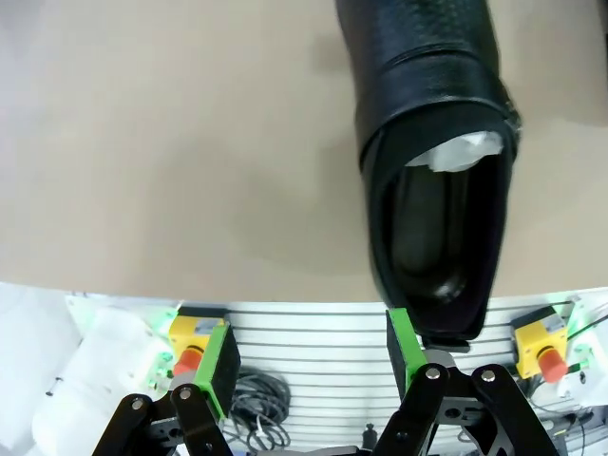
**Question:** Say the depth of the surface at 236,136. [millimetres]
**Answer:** 220

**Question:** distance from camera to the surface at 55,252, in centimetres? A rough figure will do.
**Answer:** 28

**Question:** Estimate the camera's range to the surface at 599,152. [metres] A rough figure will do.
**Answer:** 0.19

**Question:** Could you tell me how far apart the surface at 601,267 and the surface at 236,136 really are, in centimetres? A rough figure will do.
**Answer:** 33

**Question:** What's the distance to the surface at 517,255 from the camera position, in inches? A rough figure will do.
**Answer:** 9

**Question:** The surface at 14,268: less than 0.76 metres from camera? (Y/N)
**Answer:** Y

